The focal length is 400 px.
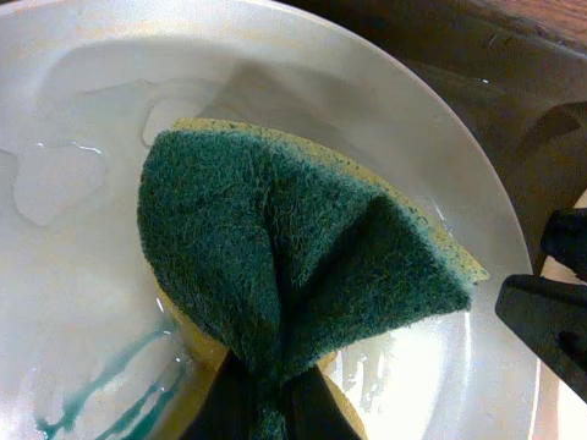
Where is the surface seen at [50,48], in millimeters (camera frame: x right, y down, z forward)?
(-54, -38, 85)

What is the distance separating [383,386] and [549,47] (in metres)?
0.134

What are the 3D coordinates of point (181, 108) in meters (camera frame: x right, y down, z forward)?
(-0.029, -0.029, 0.100)

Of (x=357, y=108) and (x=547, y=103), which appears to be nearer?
(x=357, y=108)

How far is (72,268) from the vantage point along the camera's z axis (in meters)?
0.092

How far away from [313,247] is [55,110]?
69 mm

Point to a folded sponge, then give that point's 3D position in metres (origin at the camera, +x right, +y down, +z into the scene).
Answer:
(284, 269), at (-0.002, 0.010, 0.077)

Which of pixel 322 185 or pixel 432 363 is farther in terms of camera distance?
pixel 432 363

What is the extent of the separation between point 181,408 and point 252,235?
60 millimetres

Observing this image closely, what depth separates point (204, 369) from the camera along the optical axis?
4.14 inches

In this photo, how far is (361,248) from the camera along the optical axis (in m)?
0.075

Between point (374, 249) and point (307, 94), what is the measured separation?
5.6 cm

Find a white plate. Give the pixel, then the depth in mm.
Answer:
[28, 245], 88 mm

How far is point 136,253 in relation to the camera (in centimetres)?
9.8

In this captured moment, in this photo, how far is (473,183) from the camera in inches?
5.14

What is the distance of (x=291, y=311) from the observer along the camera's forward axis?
0.078 m

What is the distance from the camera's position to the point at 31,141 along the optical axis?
0.087 metres

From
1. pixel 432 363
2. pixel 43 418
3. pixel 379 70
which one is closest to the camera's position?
pixel 43 418

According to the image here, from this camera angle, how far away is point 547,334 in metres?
0.097
